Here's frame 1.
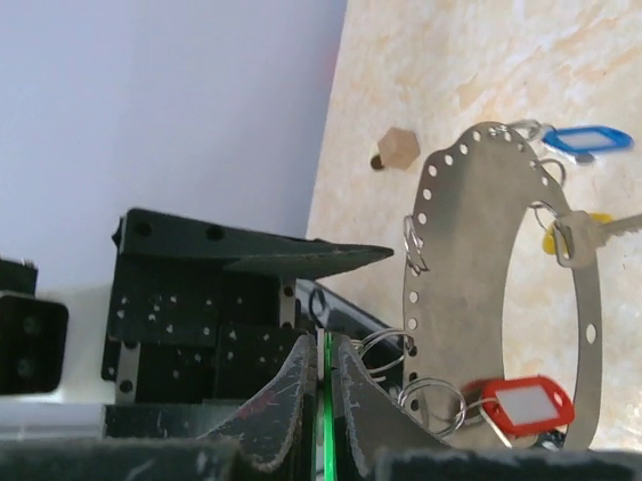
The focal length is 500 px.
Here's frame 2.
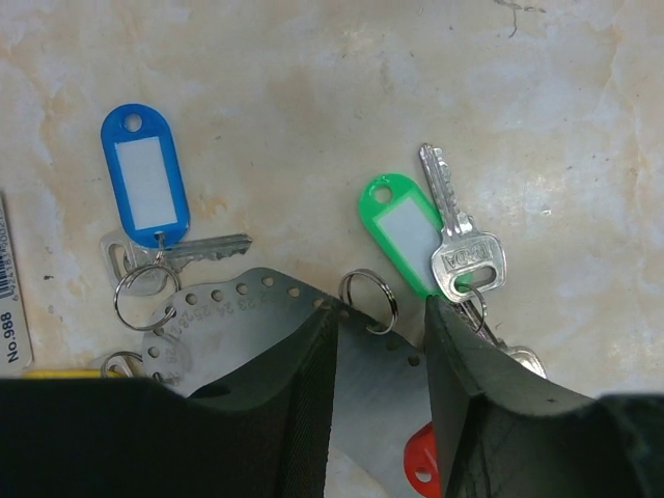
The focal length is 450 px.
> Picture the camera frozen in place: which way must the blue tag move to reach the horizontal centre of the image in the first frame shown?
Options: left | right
left
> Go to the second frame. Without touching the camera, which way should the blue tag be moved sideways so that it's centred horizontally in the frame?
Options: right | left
right
